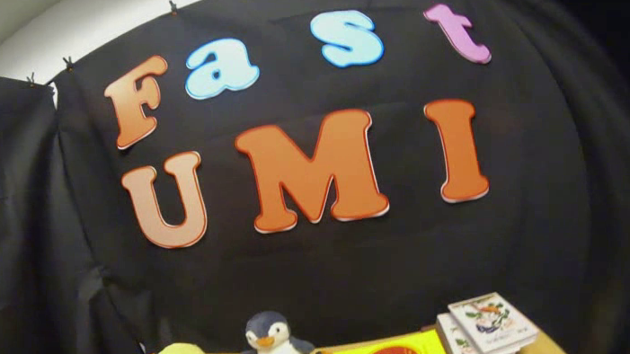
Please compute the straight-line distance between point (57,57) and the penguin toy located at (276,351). 1896 millimeters
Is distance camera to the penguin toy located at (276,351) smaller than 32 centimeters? nope
